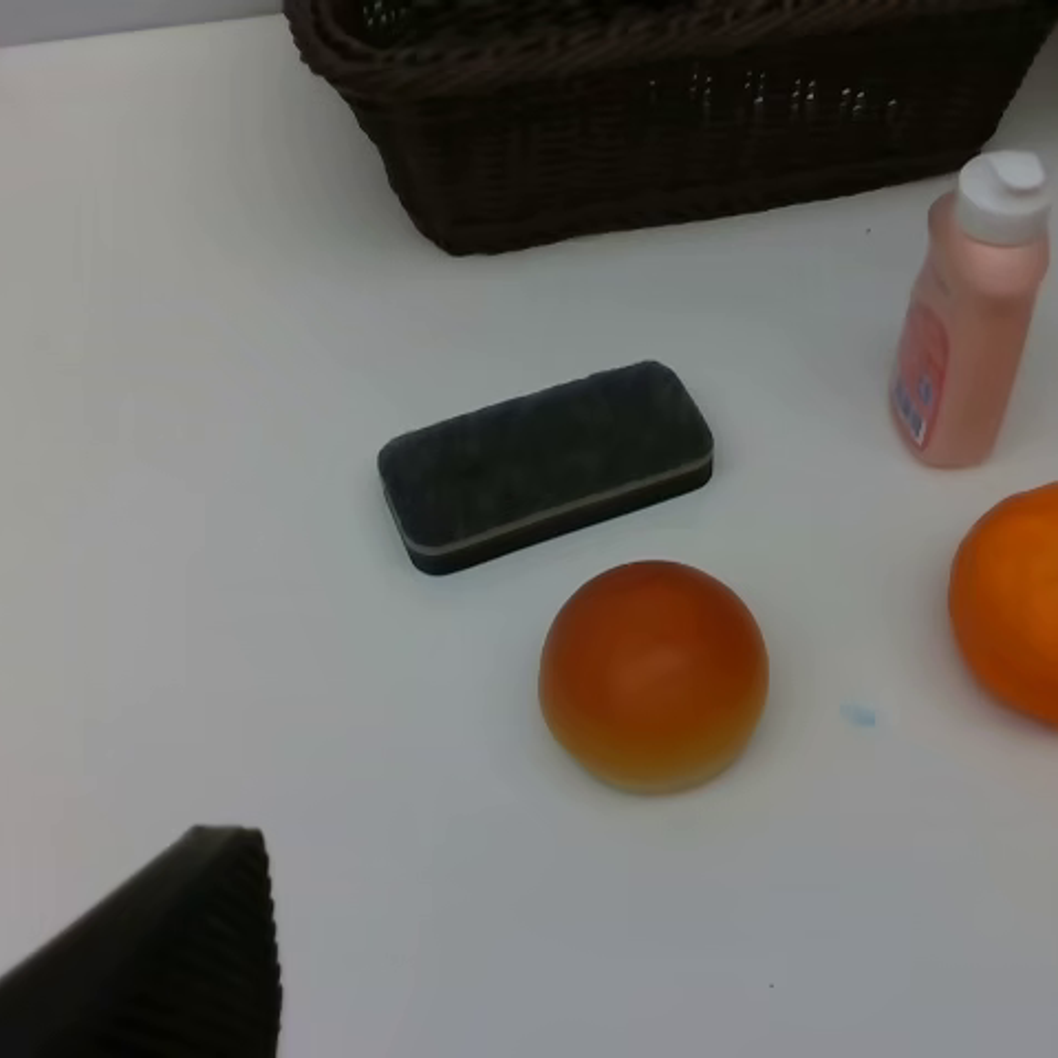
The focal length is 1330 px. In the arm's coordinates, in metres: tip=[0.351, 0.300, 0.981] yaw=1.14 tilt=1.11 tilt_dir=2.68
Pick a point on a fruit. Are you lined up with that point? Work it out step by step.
Fruit: pixel (651, 673)
Where the gripper would land, going straight down: below the image
Offset right in the image ≈ 0.010 m
Offset up in the image ≈ 0.136 m
Image right, in the arm's axes = (cos(yaw), sin(yaw)) = (cos(1.14), sin(1.14)) = (0.418, 0.909)
Image up, in the arm's axes = (-sin(yaw), cos(yaw)) = (-0.909, 0.418)
Move = offset right · image right + offset up · image up = 0.010 · (0.418, 0.909) + 0.136 · (-0.909, 0.418) = (-0.119, 0.066) m
Goal = tip + move = (0.351, 0.300) + (-0.119, 0.066) = (0.232, 0.366) m
Distance to move = √((-0.119)² + 0.066²) = 0.136 m
Lined up (within 0.02 m)? 0.136 ≥ 0.02, so no
